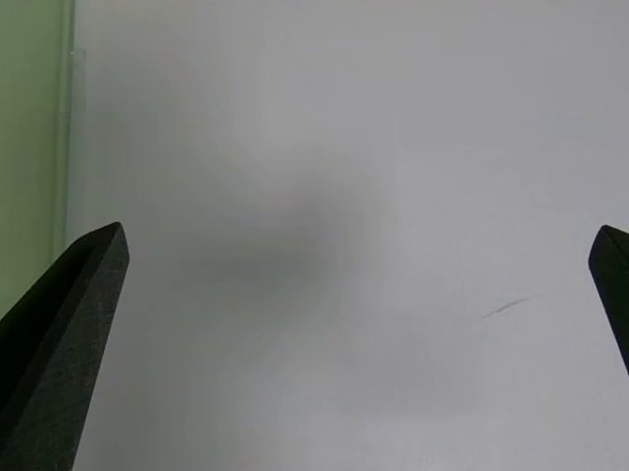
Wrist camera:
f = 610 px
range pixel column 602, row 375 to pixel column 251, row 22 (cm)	23.2
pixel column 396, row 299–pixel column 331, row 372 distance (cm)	4.4
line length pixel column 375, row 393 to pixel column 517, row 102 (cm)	15.3
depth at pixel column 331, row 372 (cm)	27.0
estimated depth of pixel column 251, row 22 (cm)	29.3
